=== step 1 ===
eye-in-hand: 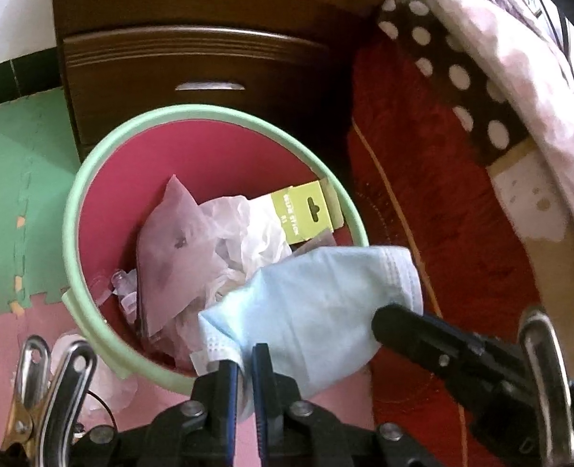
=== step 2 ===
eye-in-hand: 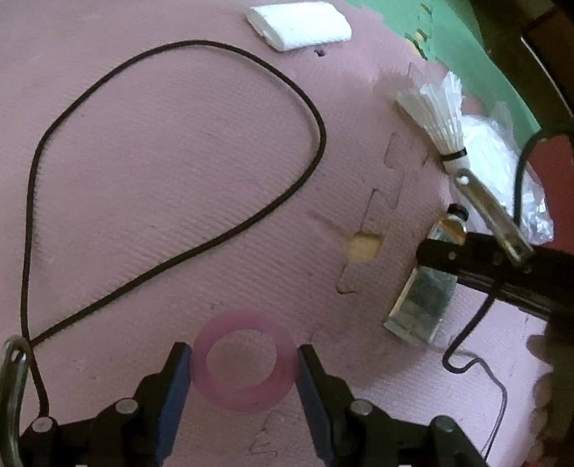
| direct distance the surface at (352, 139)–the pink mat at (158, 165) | 13 cm |
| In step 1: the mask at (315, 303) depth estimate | 13 cm |
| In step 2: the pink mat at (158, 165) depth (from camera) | 16 cm |
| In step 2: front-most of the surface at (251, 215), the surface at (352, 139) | The surface at (251, 215) |
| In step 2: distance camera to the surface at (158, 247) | 15 cm |
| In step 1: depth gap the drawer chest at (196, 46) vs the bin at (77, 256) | 14 cm |
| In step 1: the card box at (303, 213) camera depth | 27 cm |
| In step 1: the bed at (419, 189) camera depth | 35 cm |
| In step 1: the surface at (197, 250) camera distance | 24 cm |
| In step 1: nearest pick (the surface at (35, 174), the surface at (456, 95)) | The surface at (456, 95) |
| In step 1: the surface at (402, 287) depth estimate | 12 cm |
